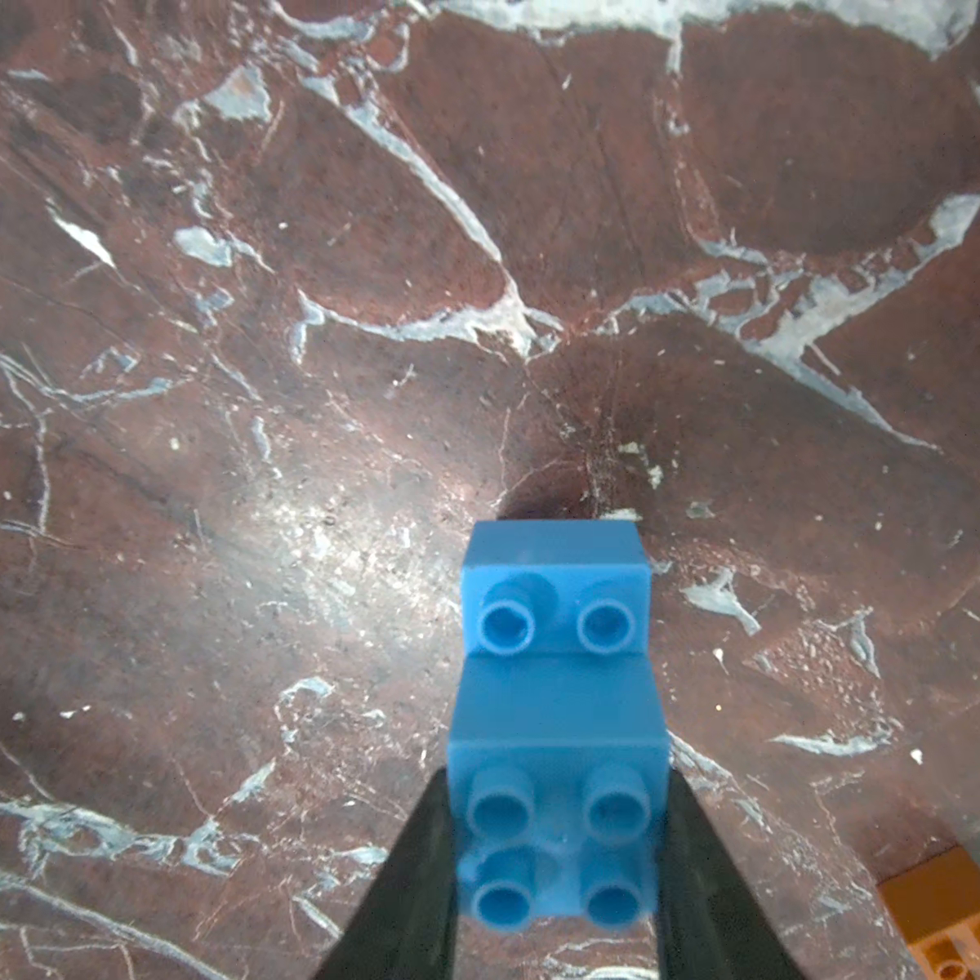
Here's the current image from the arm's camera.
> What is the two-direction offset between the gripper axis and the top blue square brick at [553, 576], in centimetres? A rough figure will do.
Left: 0 cm; up: 3 cm
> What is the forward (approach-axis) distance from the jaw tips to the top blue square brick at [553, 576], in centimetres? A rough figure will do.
Roughly 1 cm
